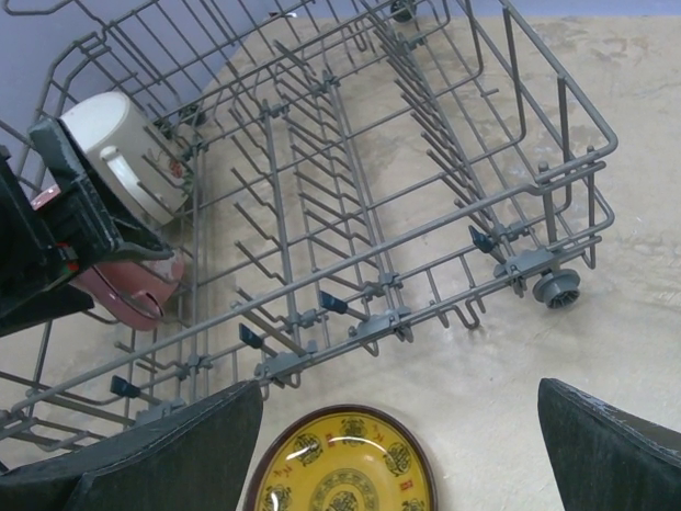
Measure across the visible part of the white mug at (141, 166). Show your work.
True span ≈ 14.6 cm
Edge pixels: (82, 101), (178, 207)
Span in pixels = √((178 − 82)² + (207 − 101)²) = 143 px
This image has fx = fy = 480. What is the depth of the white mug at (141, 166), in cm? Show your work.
Distance from the camera = focal length × true span / span in pixels = 480 × 14.6 / 143 = 49.0 cm
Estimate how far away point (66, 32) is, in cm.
57.6
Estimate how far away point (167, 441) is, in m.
0.088
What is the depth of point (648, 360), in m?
0.338
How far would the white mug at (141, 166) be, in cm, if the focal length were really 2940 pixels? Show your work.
Distance from the camera = focal length × true span / span in pixels = 2940 × 14.6 / 143 = 300.2 cm
